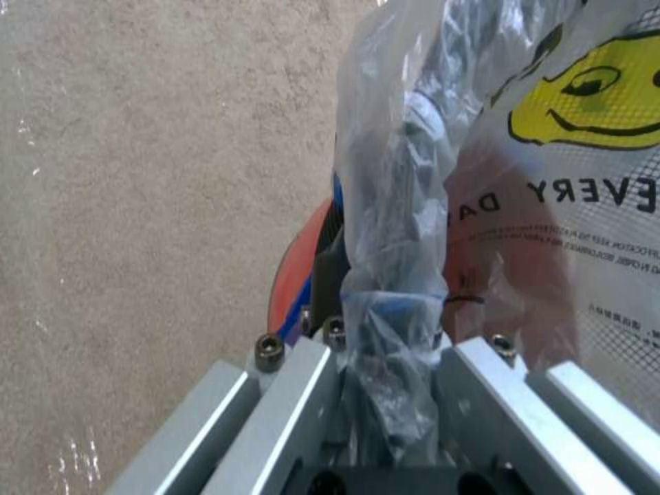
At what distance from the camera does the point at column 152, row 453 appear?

6.6 centimeters

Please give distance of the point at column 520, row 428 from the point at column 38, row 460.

44.2 centimeters

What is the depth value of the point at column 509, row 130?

17.4 centimeters

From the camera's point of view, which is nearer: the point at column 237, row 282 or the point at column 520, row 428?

The point at column 520, row 428

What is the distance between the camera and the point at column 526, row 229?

20.1 centimeters

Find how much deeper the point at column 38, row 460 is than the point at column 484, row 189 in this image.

12.9 centimeters

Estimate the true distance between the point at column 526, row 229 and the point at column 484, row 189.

3.1 centimeters

